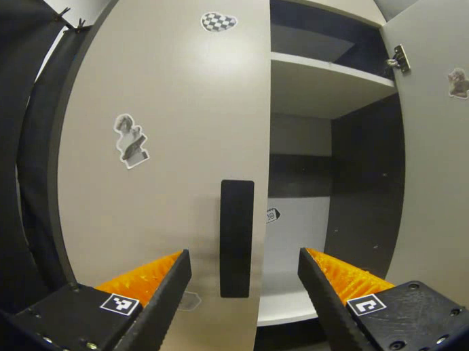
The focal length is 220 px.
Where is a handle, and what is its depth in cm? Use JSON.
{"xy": [235, 237], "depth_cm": 18.2}
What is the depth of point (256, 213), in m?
0.217
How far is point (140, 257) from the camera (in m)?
0.193
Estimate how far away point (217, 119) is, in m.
0.218
